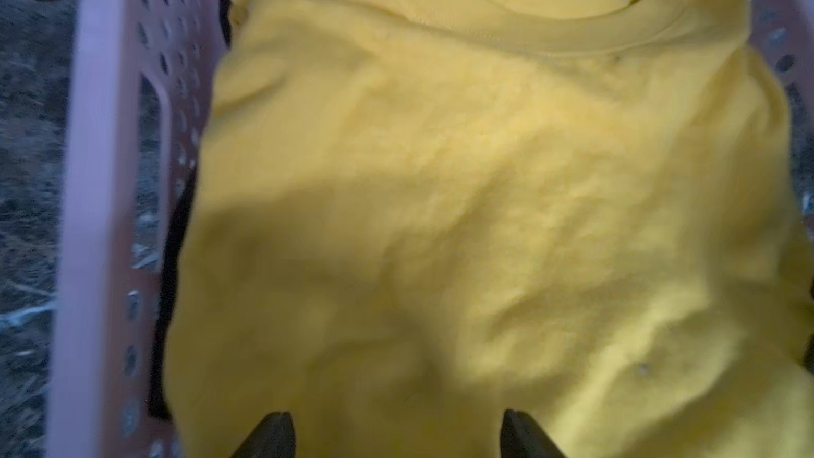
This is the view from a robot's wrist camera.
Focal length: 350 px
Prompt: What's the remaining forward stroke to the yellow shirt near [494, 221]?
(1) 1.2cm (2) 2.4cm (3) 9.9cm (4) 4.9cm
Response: 4

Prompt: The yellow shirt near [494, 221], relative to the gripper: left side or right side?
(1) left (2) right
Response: 2

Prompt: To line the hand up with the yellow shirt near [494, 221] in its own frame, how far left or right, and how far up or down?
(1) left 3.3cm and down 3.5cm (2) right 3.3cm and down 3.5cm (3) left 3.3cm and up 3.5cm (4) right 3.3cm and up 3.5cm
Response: 4

